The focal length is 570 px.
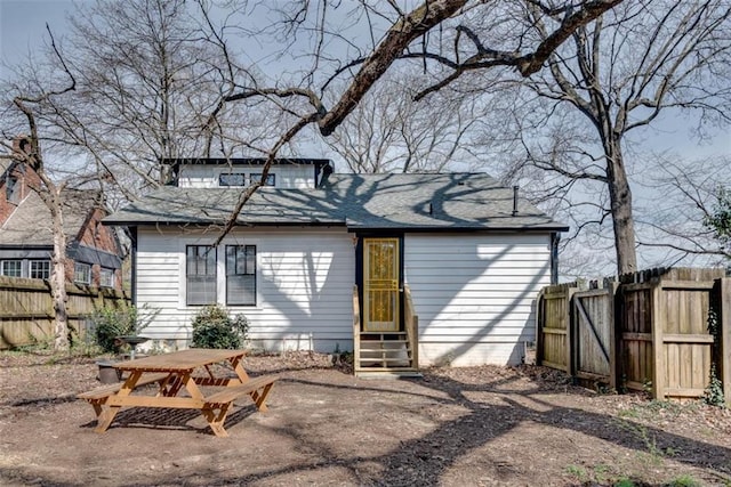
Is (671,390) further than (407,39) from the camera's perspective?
Yes

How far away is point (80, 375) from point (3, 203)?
13809 millimetres

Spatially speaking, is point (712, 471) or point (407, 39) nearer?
point (712, 471)

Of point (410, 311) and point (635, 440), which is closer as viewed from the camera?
point (635, 440)

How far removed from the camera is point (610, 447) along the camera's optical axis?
18.3ft

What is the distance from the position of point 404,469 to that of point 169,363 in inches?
111

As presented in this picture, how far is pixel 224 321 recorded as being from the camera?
12117 millimetres

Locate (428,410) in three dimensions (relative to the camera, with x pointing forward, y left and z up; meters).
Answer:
(7.48, -0.83, -2.18)

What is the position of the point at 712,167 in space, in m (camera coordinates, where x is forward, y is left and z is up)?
(16.77, -10.16, 2.24)

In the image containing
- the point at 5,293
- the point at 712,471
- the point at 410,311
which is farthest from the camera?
the point at 5,293

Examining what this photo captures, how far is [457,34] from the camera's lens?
333 inches

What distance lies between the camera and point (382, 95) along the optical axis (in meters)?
27.6

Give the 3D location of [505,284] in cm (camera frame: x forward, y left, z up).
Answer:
(1227, -300, -88)

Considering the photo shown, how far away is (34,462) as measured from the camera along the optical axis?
5168 mm

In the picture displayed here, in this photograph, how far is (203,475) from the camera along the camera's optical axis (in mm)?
4754

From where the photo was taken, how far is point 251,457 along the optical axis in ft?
17.1

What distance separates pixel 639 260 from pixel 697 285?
11.6 metres

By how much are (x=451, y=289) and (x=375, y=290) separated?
5.53 feet

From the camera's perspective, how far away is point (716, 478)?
4.64 m

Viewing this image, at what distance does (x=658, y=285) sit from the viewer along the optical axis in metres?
7.71

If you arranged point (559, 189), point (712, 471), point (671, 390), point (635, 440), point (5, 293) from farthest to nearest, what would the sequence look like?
point (559, 189)
point (5, 293)
point (671, 390)
point (635, 440)
point (712, 471)

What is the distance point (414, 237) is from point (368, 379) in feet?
11.2

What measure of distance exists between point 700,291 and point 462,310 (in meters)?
5.12
